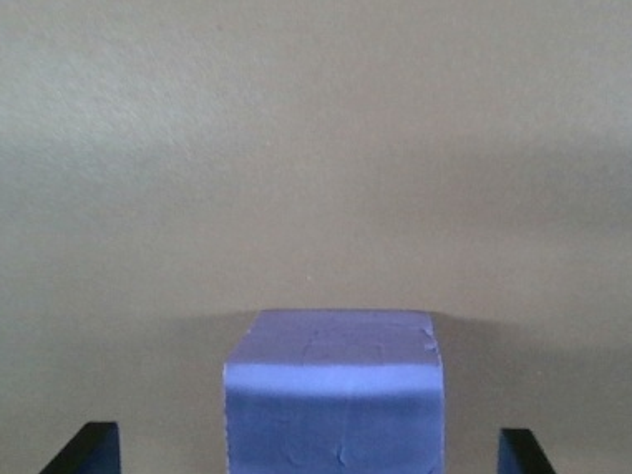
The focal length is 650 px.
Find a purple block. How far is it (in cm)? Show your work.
Location: (335, 391)
Endpoints: (228, 439), (444, 437)
Size in the image = √((444 - 228)² + (439 - 437)²) = 216 px
True size ≈ 5.7 cm
Depth = focal length · true size / size in the image = 650 · 5.7 / 216 = 17.2 cm
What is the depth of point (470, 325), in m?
0.22
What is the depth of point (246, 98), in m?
0.22
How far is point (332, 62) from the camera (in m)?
0.22
